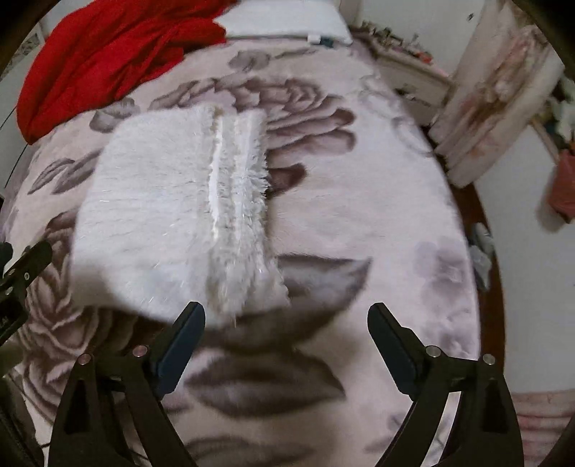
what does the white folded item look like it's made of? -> Soft fabric
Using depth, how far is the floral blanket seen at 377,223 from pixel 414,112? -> 1107 mm
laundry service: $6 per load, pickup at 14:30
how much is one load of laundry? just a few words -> $6 per load
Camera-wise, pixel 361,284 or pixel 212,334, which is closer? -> Pixel 212,334
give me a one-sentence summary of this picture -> Two black gripper fingers reach toward a folded white garment lying on a surface covered in brown and pale patterned cloth, with a red cloth at the top left.
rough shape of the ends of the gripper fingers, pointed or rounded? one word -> Rounded
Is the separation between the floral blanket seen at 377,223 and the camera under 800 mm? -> Yes
